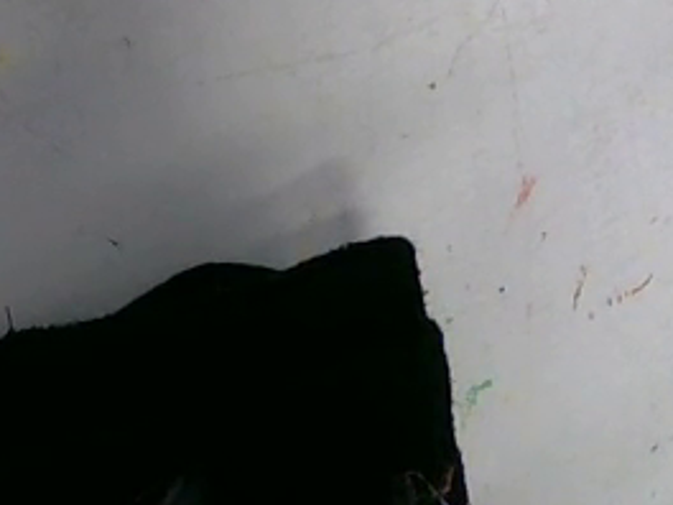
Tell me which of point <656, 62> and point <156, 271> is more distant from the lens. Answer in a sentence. Of point <656, 62> and point <156, 271>, the camera is farther from point <656, 62>.
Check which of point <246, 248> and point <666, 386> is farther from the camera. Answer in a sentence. Of point <246, 248> and point <666, 386>, the more distant from the viewpoint is point <666, 386>.
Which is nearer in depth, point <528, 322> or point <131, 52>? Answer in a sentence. Out of point <528, 322> and point <131, 52>, closest to the camera is point <131, 52>.
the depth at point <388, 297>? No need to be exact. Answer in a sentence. Relative to the camera, point <388, 297> sits at a depth of 0.16 m.
